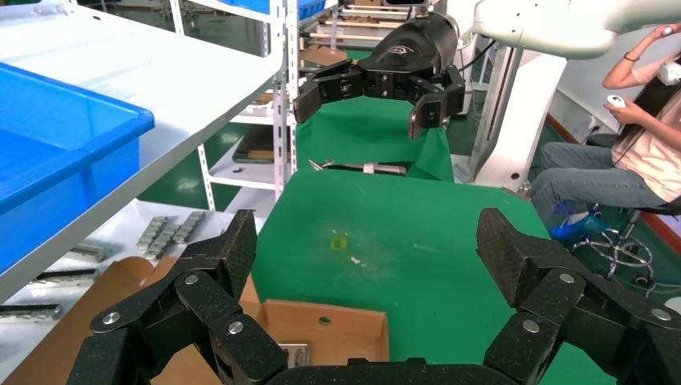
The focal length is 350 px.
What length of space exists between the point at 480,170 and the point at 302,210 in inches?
59.52

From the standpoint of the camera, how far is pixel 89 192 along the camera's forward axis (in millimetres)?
288

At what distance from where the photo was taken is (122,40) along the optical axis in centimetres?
67.2

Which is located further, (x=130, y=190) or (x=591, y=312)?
(x=130, y=190)

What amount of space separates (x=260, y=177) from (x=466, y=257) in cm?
120.4

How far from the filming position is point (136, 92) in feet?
1.660

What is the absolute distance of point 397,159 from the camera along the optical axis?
1.451m

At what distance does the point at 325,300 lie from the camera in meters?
0.572

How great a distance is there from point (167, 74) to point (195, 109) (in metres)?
0.142

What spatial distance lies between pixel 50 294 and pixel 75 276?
0.048 m

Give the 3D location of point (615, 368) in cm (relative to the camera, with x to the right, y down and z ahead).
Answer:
(7.7, 4.9, 9.8)

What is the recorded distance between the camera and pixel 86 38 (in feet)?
2.153

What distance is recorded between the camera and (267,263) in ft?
2.080

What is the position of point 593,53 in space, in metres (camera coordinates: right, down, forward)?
(0.371, -0.212, 0.509)

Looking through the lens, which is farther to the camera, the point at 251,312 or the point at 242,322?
the point at 251,312

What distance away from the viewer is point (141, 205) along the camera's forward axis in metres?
0.921

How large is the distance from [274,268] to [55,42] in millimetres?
561

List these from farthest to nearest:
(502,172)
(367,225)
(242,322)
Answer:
(502,172), (367,225), (242,322)

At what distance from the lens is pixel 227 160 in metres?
1.796

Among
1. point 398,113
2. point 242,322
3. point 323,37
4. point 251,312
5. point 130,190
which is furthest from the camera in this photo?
point 323,37

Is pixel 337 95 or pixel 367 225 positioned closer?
pixel 337 95

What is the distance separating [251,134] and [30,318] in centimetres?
148.8

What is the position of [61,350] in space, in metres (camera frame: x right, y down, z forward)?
(-0.327, 0.180, 0.404)
